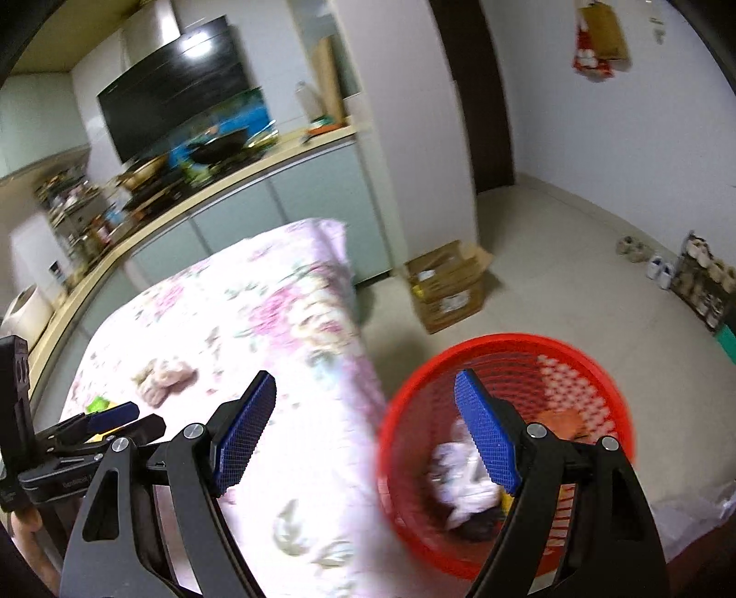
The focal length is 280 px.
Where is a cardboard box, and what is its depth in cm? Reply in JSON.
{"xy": [445, 279], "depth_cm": 99.4}
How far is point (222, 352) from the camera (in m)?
0.291
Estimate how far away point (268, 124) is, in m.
1.289
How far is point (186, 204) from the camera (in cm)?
93.3
